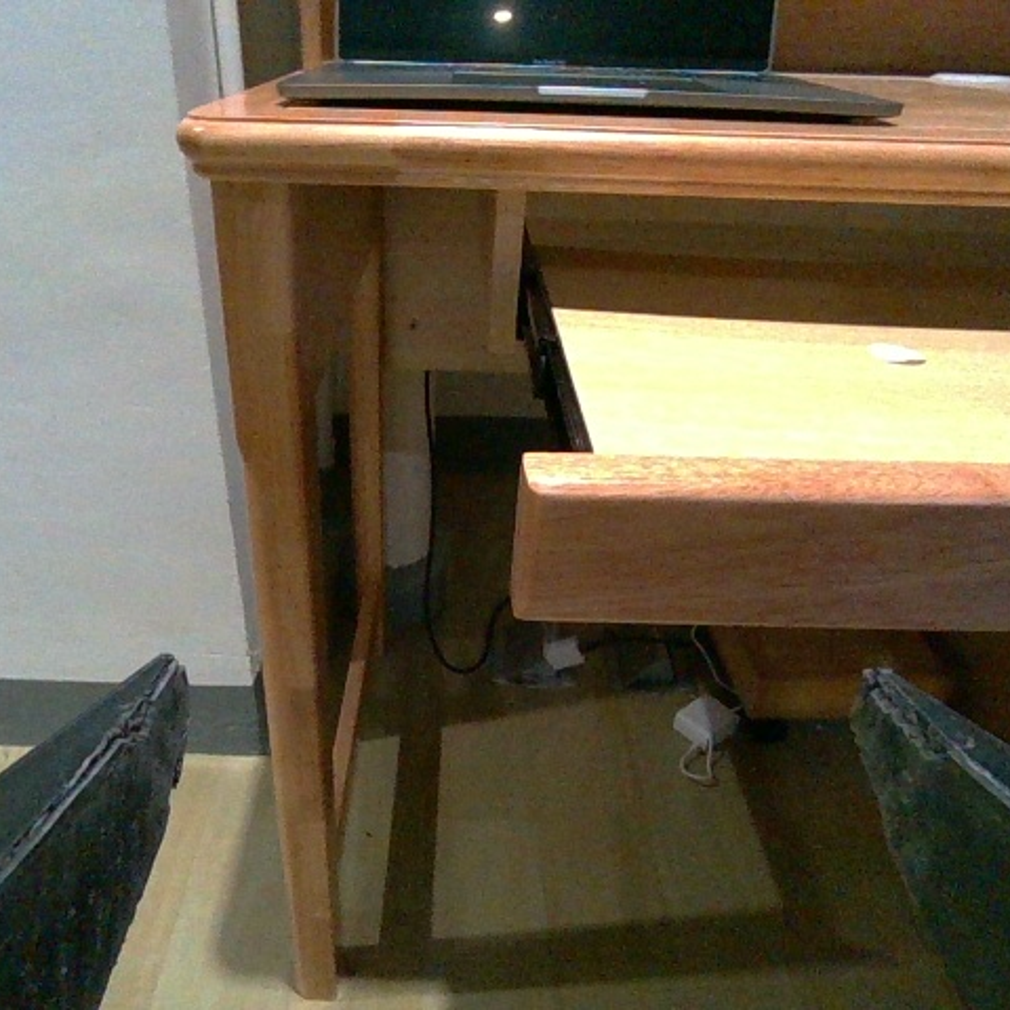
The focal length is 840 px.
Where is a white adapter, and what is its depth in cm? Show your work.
Position in the image: (705, 720)
Edge pixels: (689, 704), (724, 740)
Size in the image = sqrt((724 - 689)**2 + (740 - 704)**2) = 50 px
True size ~ 5.9 cm
Distance = focal length * true size / size in the image = 840 * 5.9 / 50 = 99.1 cm
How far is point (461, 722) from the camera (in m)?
1.05
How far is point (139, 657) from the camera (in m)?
0.91
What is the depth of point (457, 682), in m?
1.11
